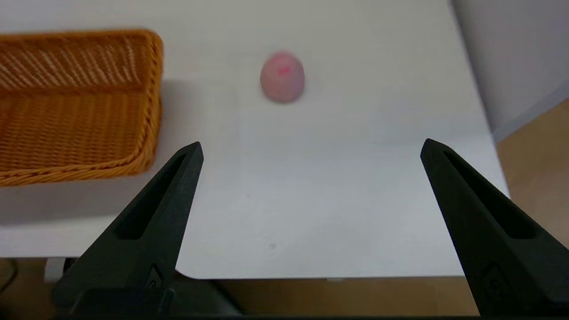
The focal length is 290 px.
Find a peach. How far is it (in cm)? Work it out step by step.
Pixel: (282, 78)
Edge pixels: (279, 52), (285, 103)
Span in pixels = sqrt((285 - 279)**2 + (103 - 52)**2) = 51 px
Real span ~ 6.6 cm
Distance = focal length * real span / span in pixels = 290 * 6.6 / 51 = 37.5 cm
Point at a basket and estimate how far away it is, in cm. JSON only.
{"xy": [75, 107], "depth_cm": 38.5}
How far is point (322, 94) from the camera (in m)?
0.400
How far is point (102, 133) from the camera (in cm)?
37.3
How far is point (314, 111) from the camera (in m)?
0.389
